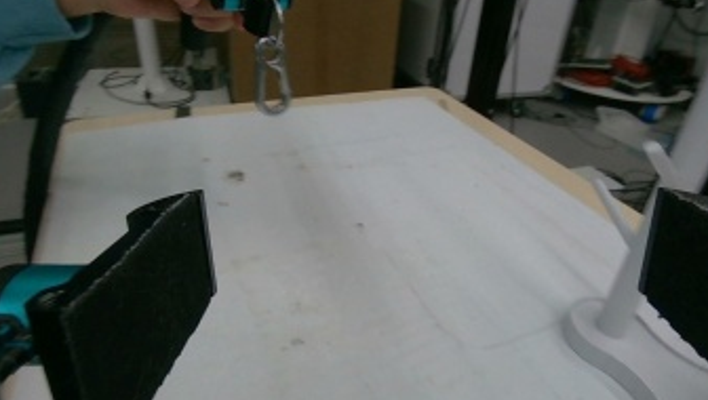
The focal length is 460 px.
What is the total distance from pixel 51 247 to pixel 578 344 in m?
0.420

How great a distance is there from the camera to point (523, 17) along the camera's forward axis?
2.492 metres

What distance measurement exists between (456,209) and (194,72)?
2106 mm

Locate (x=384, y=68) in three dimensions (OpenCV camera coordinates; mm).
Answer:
(157, -670, 2306)

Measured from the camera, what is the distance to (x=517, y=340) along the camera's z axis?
12.81 inches

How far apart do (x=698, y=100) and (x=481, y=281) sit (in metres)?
0.203

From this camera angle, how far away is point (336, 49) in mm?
2155

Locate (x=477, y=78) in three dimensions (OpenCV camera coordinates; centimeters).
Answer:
(44.0, -43.2, 160.1)

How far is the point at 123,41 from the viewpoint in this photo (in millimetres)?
2508

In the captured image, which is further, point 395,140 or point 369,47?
point 369,47

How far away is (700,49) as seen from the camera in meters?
2.926

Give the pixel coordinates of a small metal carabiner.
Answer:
[272, 72]

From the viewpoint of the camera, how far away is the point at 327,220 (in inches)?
17.40

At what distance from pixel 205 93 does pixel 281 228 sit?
2017 mm

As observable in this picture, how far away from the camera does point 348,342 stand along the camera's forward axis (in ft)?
1.048

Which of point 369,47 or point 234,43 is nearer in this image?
point 234,43

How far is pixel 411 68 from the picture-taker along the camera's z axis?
8.979 ft

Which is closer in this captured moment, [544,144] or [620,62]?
[544,144]
